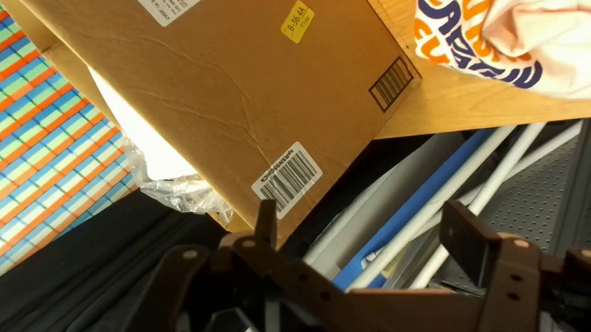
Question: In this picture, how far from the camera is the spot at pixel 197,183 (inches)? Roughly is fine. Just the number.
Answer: 20

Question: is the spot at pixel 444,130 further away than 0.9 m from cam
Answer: No.

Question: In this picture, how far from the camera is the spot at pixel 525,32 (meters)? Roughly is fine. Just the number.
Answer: 0.28

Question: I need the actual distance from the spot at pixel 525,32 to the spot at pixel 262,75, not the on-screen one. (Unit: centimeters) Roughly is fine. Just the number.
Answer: 25

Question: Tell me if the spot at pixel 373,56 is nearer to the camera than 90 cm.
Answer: Yes.

